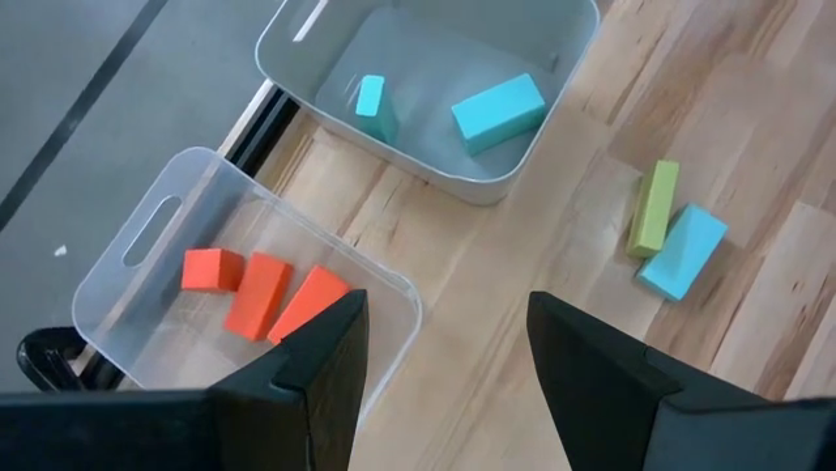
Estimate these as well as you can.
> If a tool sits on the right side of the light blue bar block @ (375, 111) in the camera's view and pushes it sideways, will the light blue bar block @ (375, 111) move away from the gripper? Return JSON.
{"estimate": "yes"}
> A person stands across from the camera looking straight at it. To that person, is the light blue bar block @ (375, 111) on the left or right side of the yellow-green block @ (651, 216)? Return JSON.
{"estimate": "right"}
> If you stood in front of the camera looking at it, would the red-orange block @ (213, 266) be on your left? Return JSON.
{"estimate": "no"}
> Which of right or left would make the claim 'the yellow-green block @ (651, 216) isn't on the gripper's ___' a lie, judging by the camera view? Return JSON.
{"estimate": "right"}
